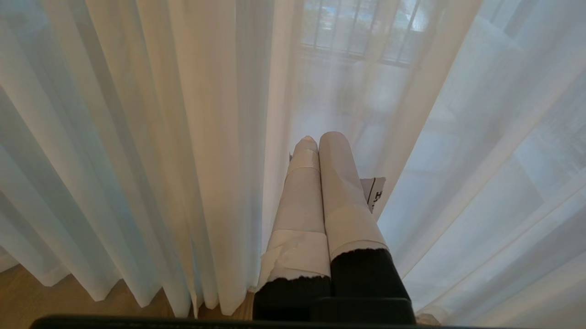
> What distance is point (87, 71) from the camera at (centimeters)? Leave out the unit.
40.2
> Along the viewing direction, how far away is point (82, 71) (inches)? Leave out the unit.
15.8
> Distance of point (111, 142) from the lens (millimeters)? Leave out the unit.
484
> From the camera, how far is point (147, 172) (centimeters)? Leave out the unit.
54.3
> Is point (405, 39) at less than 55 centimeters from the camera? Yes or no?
yes
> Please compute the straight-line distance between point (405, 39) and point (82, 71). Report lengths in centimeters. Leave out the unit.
45.0
